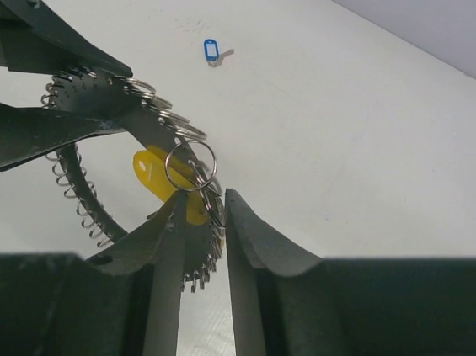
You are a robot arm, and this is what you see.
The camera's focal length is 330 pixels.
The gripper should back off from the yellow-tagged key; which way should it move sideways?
right
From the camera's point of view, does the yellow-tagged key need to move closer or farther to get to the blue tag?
farther
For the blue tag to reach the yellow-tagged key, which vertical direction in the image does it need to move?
down
